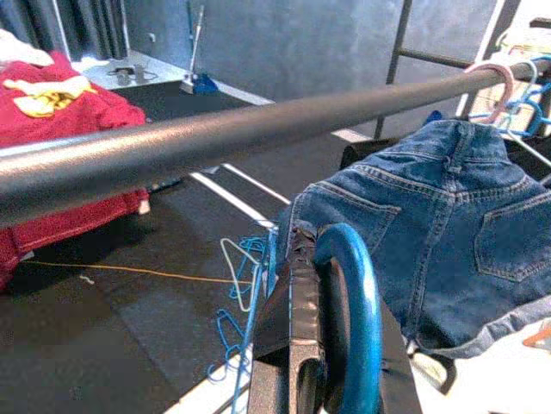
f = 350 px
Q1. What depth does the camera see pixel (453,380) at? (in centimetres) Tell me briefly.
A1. That's 89.8 centimeters.

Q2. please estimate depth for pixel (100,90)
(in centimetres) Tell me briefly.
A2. 128.5 centimeters.

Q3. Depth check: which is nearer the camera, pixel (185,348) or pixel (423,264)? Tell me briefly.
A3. Pixel (423,264) is nearer.

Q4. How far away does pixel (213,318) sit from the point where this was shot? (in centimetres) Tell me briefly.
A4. That's 104.2 centimeters.

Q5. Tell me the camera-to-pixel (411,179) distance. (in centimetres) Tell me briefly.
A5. That's 36.6 centimeters.

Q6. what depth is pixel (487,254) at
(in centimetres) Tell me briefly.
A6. I'd say 42.4 centimeters.

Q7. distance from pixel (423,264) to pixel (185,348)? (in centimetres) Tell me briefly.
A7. roughly 77.3 centimeters

